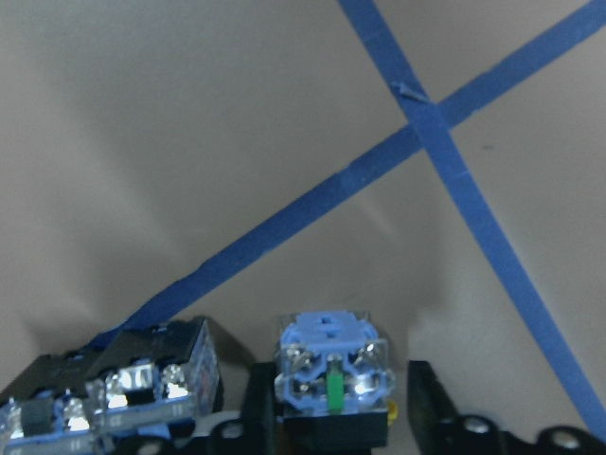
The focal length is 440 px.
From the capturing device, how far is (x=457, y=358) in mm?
168

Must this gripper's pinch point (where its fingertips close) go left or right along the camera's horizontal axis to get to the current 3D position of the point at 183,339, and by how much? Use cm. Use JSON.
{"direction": "left", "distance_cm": 5.0}

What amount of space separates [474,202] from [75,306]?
14.6 cm

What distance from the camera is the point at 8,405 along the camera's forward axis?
0.123 metres

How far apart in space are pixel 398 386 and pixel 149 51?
0.148m

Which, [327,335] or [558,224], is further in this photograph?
[558,224]

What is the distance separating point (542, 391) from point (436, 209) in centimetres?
8.8

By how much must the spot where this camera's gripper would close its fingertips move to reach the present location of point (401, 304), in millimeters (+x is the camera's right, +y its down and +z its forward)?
(23, -30, 2)

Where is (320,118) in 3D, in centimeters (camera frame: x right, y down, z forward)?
(0.5, -3.7, 14.8)

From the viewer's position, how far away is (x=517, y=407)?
175 mm

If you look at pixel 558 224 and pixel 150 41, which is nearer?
pixel 150 41

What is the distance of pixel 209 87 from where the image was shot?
5.64 inches

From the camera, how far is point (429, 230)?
0.517ft

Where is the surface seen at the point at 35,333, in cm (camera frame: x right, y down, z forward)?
(-9.5, 3.7, 15.5)

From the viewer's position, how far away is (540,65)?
0.149 meters

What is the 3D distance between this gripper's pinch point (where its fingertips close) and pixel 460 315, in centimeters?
5.2

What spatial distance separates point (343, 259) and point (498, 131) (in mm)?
70

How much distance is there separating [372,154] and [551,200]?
68mm

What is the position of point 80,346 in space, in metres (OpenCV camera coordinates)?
(-0.080, 0.042, 0.156)

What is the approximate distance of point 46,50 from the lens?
0.451 feet

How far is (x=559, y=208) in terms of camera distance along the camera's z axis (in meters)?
0.160

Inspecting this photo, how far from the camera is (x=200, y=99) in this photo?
144 millimetres

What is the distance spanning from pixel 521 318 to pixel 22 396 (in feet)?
0.555
